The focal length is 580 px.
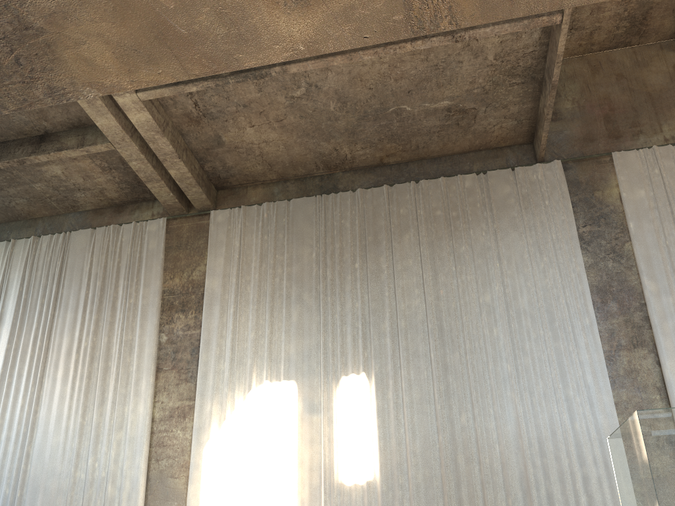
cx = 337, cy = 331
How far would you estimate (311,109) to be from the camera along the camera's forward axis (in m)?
11.4

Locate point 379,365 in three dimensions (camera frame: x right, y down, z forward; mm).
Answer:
(796, 647, 11014)

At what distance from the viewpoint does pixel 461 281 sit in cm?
1133

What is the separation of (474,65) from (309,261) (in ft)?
16.0

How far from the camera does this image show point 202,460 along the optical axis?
11033mm

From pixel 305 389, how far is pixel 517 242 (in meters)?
5.08

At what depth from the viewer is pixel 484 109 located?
11.5m

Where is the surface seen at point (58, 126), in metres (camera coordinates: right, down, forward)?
(-5.61, -4.11, 11.64)

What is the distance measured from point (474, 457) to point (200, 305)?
6528 mm

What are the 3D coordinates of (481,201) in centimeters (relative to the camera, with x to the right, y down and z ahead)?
(298, -269, 1197)

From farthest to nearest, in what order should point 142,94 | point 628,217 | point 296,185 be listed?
1. point 296,185
2. point 628,217
3. point 142,94

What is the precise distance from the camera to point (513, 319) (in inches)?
427

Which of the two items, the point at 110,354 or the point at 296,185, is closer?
the point at 110,354

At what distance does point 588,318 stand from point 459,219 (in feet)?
10.5

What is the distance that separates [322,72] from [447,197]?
3.60 metres

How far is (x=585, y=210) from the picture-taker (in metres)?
11.6

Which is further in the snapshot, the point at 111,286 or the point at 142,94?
the point at 111,286

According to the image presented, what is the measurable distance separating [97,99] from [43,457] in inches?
278

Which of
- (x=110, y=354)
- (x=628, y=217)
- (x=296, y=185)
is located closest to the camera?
(x=628, y=217)

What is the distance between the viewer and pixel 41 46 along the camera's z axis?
136 inches

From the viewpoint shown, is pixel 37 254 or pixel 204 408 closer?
pixel 204 408

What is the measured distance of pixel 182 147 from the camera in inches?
471

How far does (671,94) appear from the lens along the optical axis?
12.2m
